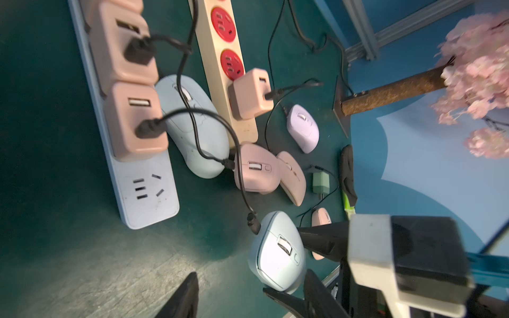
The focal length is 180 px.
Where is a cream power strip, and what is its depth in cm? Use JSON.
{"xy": [216, 31], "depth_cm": 20.6}
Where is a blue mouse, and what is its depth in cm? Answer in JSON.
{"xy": [213, 136], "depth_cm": 19.0}
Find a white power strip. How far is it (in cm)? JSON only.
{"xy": [142, 180], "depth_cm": 14.8}
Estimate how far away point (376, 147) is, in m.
0.642
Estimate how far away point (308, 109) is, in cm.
42.4
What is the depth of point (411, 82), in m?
0.459
